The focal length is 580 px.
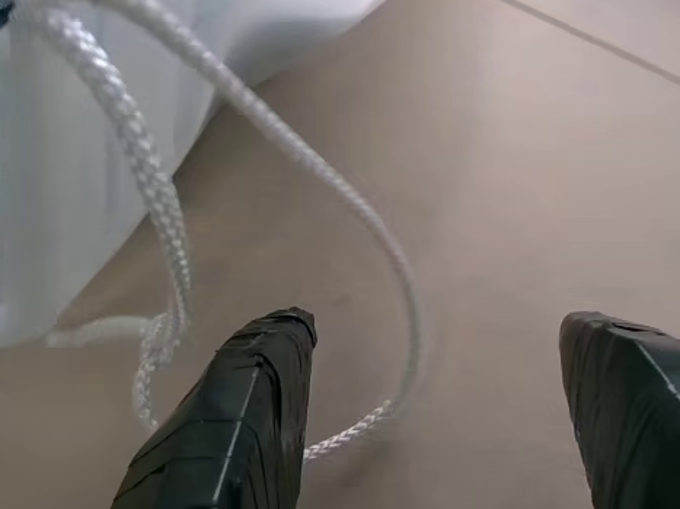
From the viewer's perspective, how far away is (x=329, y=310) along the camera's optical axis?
121mm

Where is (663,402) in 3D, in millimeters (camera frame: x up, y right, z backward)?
(-17, 37, -63)

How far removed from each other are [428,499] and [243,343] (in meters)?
0.047

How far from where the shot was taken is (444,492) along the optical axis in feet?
0.327

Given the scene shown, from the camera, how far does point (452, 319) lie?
12.1cm

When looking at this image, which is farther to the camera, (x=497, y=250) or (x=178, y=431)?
(x=497, y=250)

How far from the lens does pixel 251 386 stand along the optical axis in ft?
0.227

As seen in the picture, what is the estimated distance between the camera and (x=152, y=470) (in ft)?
0.203

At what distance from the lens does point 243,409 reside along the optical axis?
0.065m

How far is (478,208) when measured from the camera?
0.144 meters

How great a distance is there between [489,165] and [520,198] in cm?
1.3

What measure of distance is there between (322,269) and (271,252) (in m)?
0.012

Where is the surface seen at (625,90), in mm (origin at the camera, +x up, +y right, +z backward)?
(51, 89, -176)

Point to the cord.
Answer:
(155, 182)

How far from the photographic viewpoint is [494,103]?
16.9 centimetres

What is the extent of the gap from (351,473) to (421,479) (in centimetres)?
1.3
